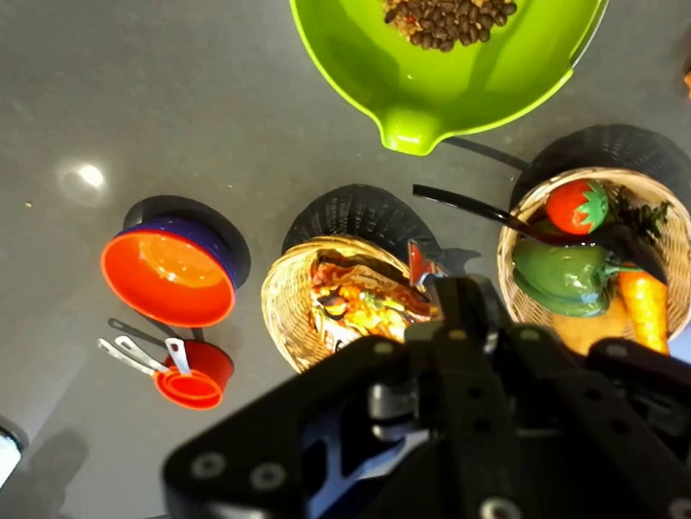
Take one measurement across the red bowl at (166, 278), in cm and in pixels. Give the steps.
Physical size ≈ 14.0 cm
Edges: (104, 249), (233, 307)
Apparent size = sqrt((233 - 104)^2 + (307 - 249)^2) = 141 px
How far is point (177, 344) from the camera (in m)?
0.630
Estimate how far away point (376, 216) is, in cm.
52.3
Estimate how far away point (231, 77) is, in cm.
45.1
